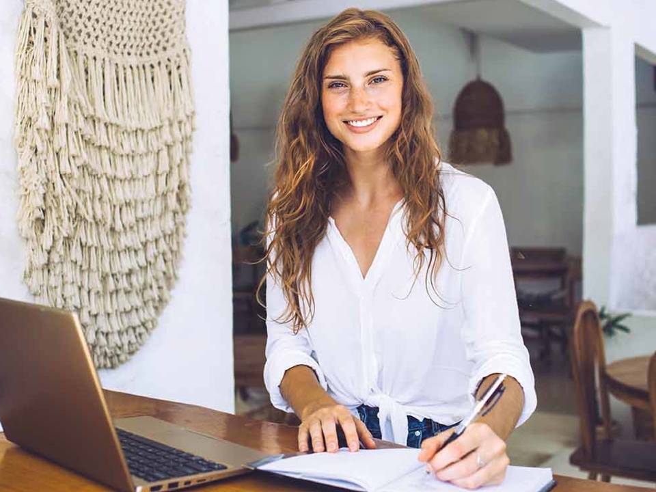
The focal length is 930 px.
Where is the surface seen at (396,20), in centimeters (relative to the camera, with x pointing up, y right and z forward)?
(187, 57, 775)

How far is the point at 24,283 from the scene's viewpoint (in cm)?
190

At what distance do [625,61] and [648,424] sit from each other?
221cm

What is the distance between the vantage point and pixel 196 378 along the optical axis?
236cm

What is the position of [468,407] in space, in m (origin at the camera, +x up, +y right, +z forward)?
(-0.29, 0.25, 1.68)

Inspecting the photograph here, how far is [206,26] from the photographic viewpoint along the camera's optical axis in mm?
2344

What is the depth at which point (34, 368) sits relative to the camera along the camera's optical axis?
3.76 feet

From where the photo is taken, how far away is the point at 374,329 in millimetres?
1648

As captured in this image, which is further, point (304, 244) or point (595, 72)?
point (595, 72)

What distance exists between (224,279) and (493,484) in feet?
4.51

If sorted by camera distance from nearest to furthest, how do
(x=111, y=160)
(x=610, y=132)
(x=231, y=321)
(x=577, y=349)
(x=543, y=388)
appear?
1. (x=111, y=160)
2. (x=231, y=321)
3. (x=577, y=349)
4. (x=610, y=132)
5. (x=543, y=388)

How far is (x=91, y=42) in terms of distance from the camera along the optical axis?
200cm

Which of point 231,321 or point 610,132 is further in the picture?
point 610,132

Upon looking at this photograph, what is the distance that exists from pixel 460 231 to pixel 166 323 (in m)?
0.92

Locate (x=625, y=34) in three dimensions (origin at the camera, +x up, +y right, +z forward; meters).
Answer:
(1.26, 1.77, 5.58)

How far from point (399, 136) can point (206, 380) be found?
0.98 metres

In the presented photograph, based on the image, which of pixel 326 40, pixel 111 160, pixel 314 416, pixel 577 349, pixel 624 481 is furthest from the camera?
pixel 624 481

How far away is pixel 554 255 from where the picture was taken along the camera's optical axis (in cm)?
906

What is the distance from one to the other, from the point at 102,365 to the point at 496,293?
0.96 metres

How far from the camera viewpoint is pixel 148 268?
2179 millimetres

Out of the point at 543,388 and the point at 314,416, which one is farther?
the point at 543,388

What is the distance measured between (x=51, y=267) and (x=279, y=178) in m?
0.52

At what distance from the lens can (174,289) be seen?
227 cm
